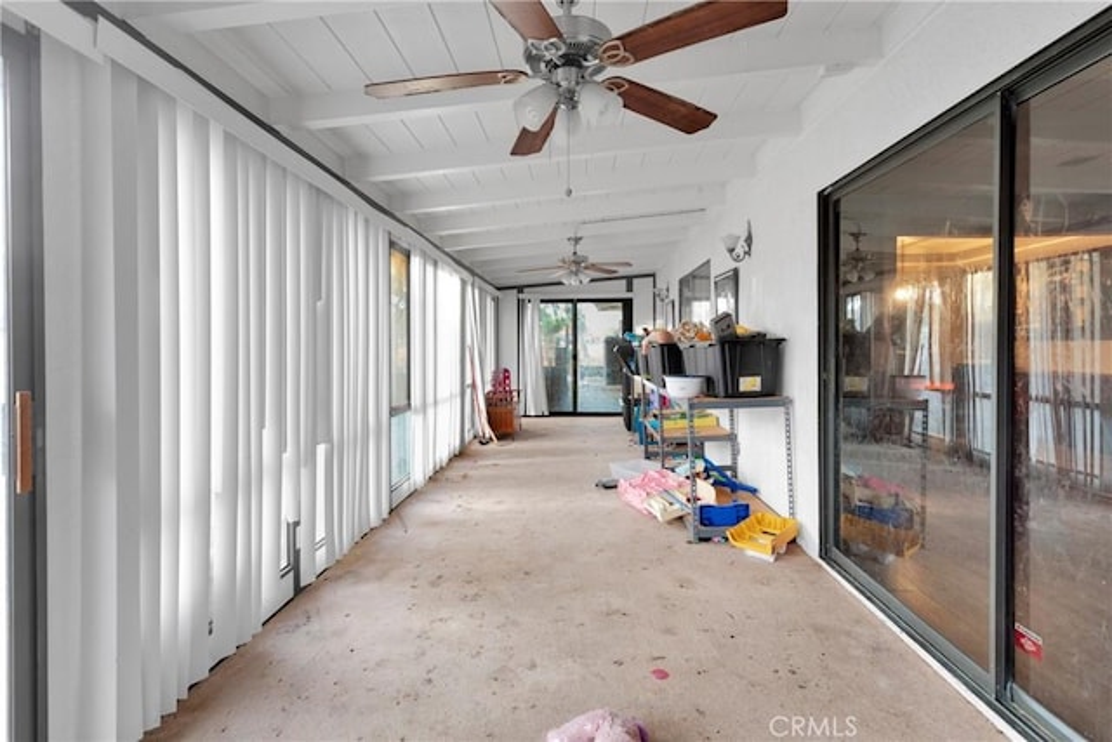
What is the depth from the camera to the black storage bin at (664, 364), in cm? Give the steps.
Edges: (661, 343), (661, 385)
Actual span across the view: about 34.0 cm
Span in the image = 385 - 343 = 42 px
Focal length: about 540 px
Depth = focal length * actual span / span in the image = 540 * 34.0 / 42 = 437.1 cm
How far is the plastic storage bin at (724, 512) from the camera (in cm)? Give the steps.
Edges: (698, 517), (750, 512)
Actual span across the view: about 32.8 cm
Span in the image = sqrt((750 - 698)^2 + (517 - 512)^2) = 52 px
Depth = focal length * actual span / span in the image = 540 * 32.8 / 52 = 340.6 cm
